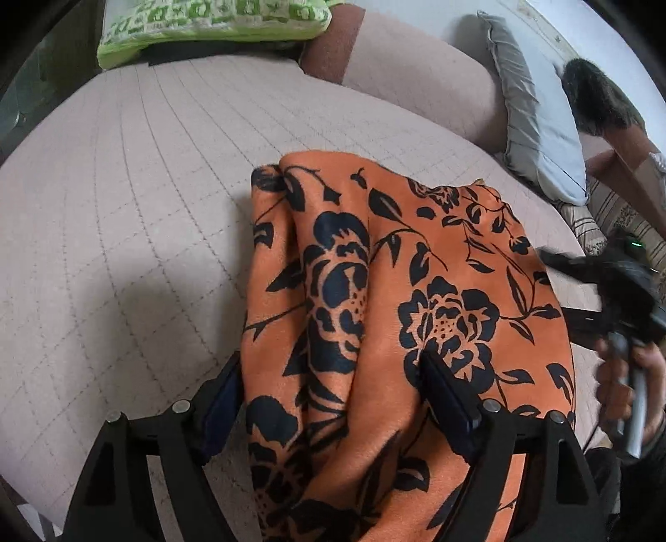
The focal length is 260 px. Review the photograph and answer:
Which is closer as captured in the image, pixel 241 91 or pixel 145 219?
pixel 145 219

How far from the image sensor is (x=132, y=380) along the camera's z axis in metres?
0.097

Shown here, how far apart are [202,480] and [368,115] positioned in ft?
1.428

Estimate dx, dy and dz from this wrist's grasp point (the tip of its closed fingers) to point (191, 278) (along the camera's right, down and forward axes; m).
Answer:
(-0.083, -0.039, 0.005)

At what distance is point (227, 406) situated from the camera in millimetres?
80

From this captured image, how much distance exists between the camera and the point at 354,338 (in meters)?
0.091

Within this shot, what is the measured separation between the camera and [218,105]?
238 millimetres

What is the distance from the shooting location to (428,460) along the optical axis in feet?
0.247

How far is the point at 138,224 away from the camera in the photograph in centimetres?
13.9

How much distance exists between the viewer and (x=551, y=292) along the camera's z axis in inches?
5.85

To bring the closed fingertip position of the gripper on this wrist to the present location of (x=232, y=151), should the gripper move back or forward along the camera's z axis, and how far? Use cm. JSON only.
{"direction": "forward", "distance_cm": 7.0}

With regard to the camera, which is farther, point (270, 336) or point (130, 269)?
point (130, 269)

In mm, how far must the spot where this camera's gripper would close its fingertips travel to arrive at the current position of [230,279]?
72

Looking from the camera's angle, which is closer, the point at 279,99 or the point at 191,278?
the point at 191,278

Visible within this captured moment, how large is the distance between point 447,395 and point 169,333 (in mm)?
135

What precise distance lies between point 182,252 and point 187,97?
0.273 metres

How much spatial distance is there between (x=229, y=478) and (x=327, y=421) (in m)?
0.067

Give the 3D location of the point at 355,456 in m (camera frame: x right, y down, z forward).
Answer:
(0.008, 0.057, 0.072)

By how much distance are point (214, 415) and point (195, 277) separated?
92mm

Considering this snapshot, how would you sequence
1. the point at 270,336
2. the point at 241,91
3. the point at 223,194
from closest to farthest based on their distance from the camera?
1. the point at 270,336
2. the point at 223,194
3. the point at 241,91

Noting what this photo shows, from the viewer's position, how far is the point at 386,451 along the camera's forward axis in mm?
75

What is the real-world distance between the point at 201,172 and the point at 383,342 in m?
0.191

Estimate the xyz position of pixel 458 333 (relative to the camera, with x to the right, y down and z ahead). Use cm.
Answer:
(6.4, 2.4, 11.8)

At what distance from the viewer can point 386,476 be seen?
7.3 cm

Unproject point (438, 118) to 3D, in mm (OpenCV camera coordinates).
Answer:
(250, -393, 469)

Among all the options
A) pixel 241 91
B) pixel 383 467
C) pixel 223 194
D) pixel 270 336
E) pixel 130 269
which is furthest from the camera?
pixel 241 91

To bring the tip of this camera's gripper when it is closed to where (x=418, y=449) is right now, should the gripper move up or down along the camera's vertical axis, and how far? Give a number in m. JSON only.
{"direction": "down", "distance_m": 0.027}
